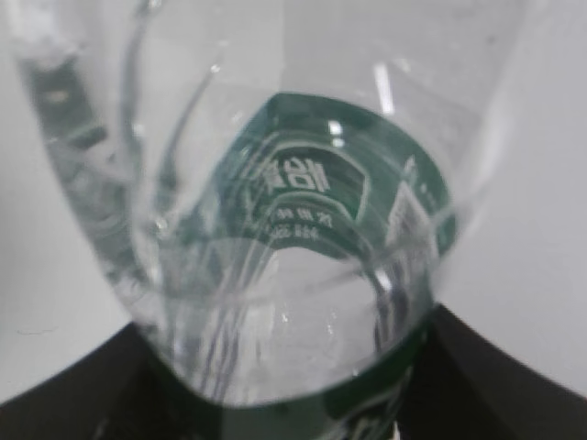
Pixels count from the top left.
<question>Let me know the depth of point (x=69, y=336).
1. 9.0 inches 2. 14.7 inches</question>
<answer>1</answer>
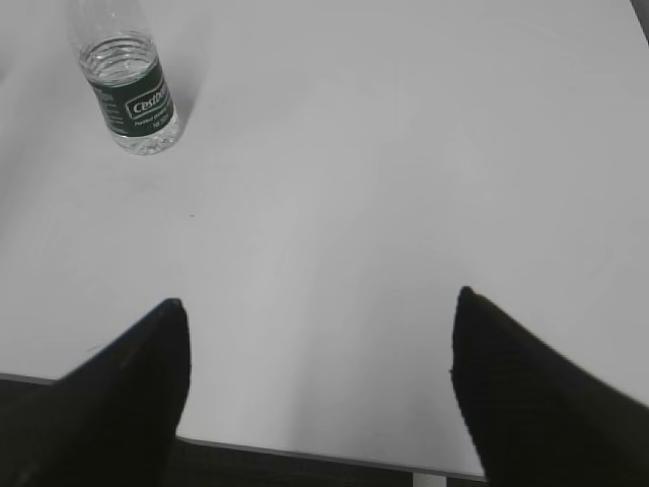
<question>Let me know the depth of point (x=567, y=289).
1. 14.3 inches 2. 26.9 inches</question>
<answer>1</answer>
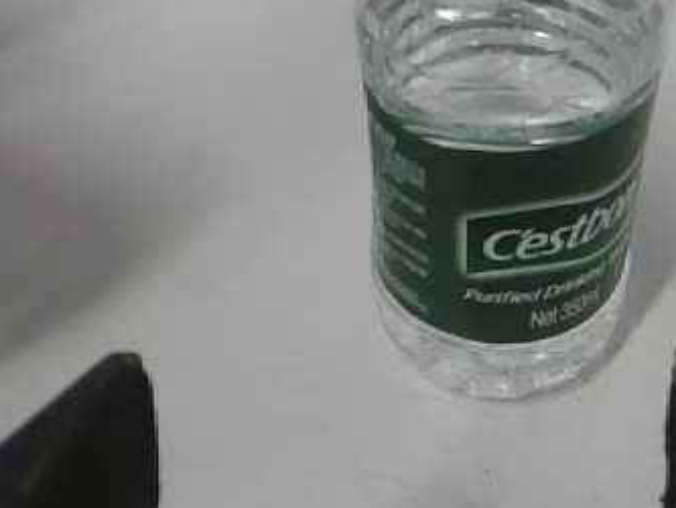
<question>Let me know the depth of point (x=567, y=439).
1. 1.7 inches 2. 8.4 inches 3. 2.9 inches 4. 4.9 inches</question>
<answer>2</answer>
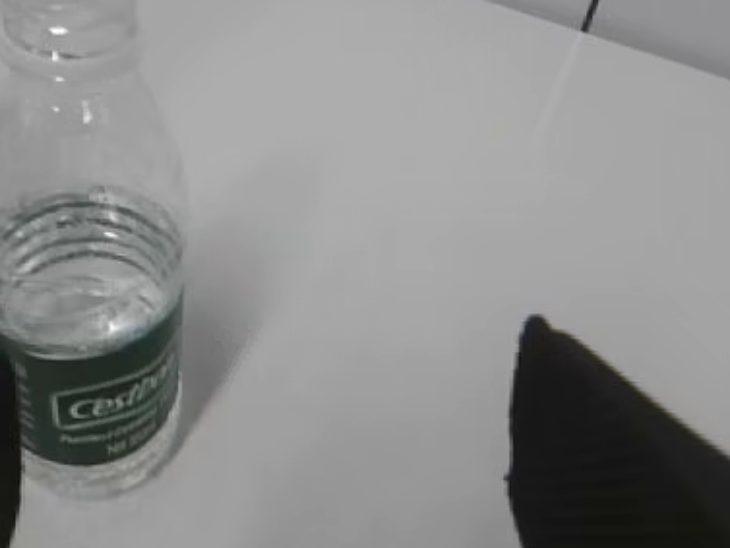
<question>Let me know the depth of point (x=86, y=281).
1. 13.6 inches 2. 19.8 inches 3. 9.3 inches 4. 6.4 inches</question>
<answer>3</answer>
